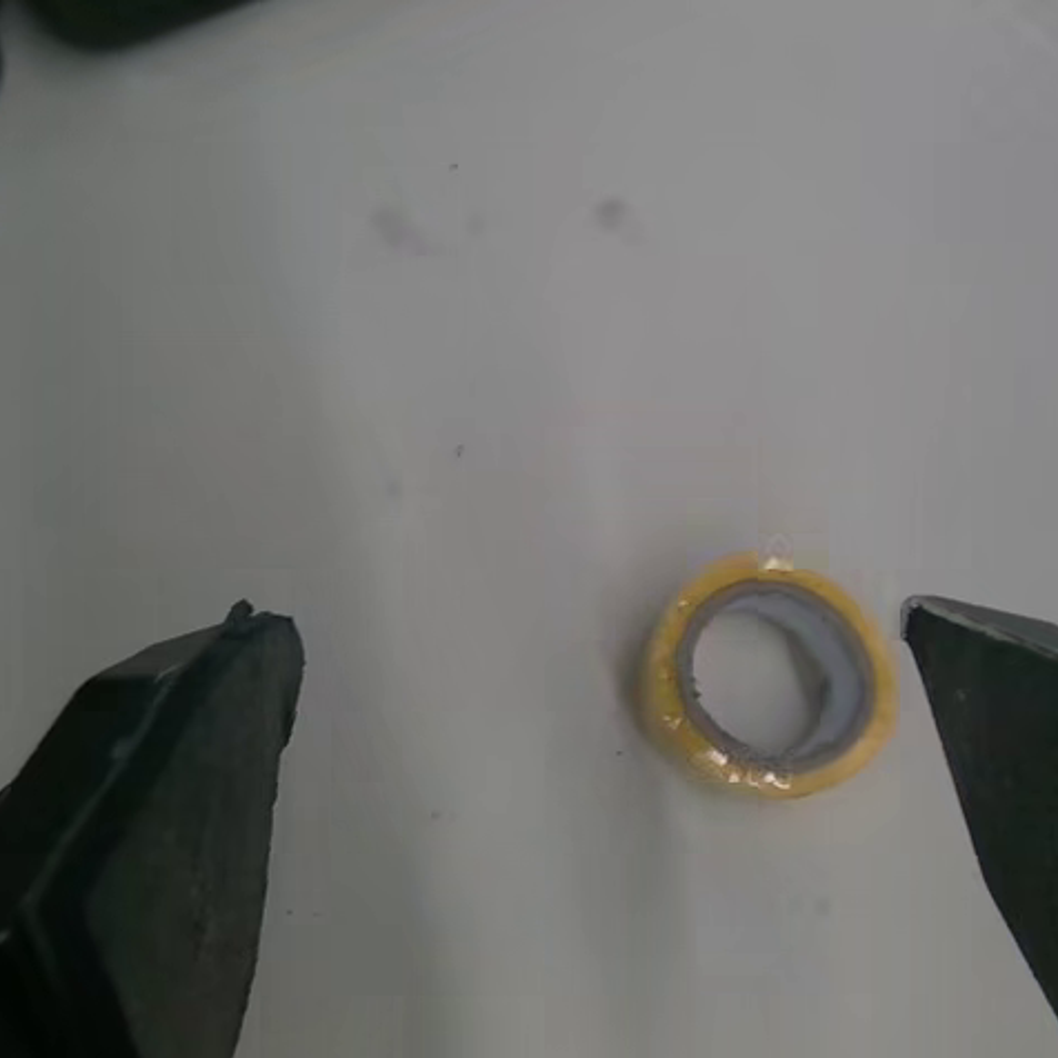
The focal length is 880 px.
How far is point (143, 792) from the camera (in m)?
0.062
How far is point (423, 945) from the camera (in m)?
0.151
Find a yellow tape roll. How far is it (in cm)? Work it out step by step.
Position in the image: (803, 601)
Edge pixels: (740, 788), (804, 573)
Size in pixels = √((804 - 740)² + (788 - 573)²) = 224 px
Real size ≈ 4.4 cm
Depth = focal length · real size / size in pixels = 880 · 4.4 / 224 = 17.3 cm
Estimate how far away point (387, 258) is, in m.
0.208
